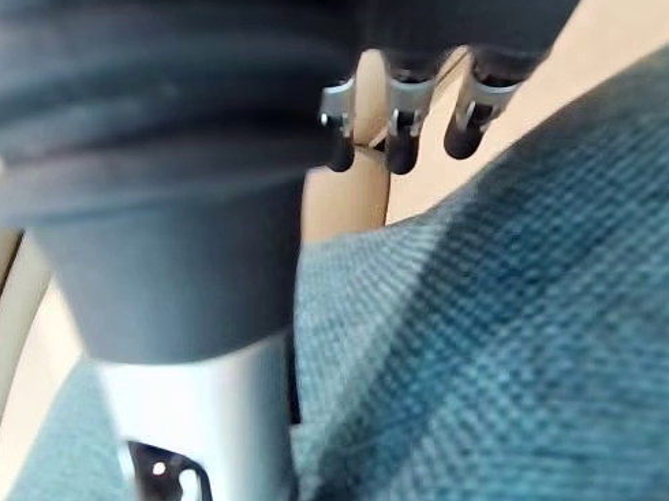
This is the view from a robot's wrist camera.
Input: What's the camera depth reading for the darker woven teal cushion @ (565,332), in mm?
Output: About 67 millimetres.
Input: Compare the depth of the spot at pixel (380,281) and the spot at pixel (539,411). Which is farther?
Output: That's the spot at pixel (380,281).
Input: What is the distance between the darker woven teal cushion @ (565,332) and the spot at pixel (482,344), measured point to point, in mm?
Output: 14 millimetres
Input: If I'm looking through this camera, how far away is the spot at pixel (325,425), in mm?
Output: I'd estimate 88 millimetres.
